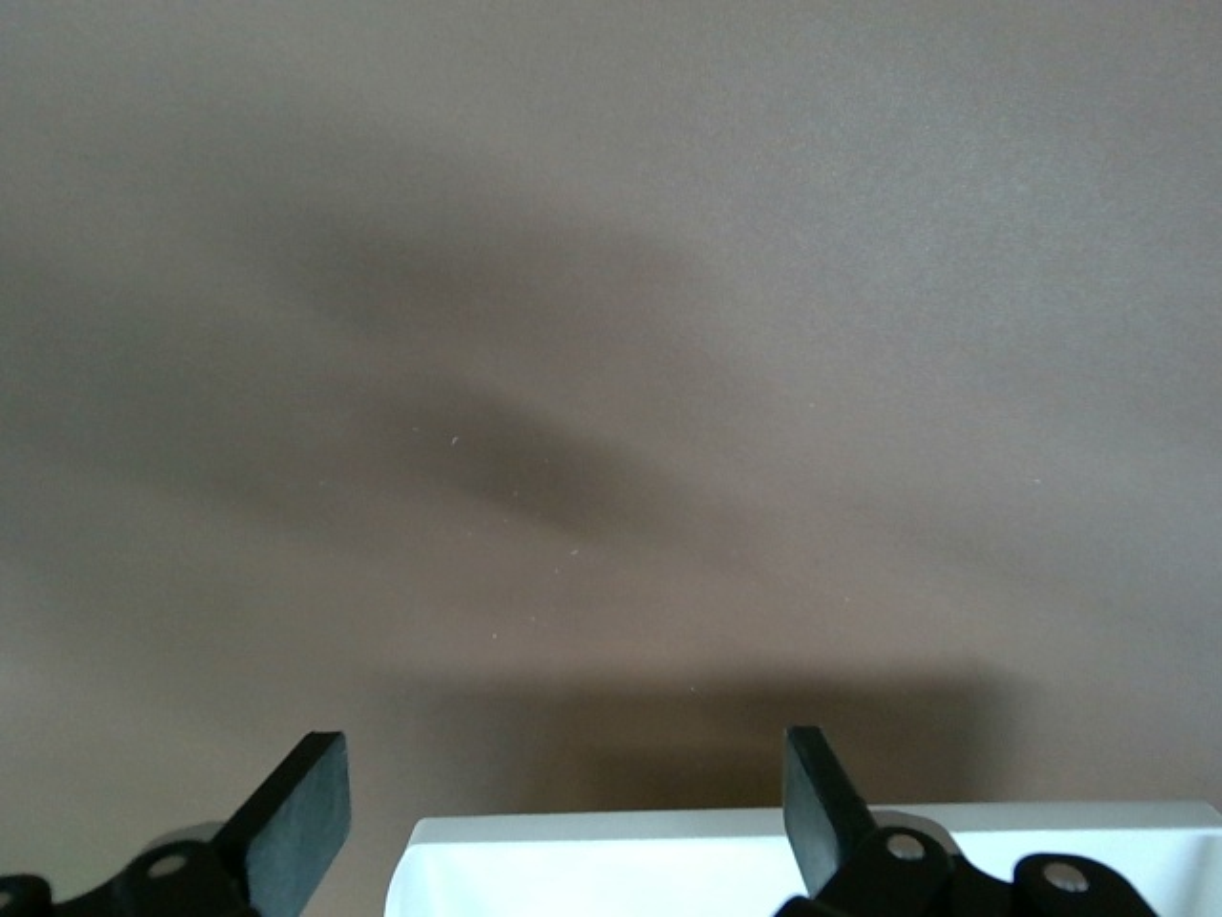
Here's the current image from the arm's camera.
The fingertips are 13.0 centimetres off the table.
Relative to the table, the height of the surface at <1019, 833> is 8.9 centimetres.
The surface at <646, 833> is 8.5 centimetres above the table.
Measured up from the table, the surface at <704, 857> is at 8.8 centimetres.
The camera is 26.3 centimetres above the table.
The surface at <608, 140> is 0.0 centimetres above the table.
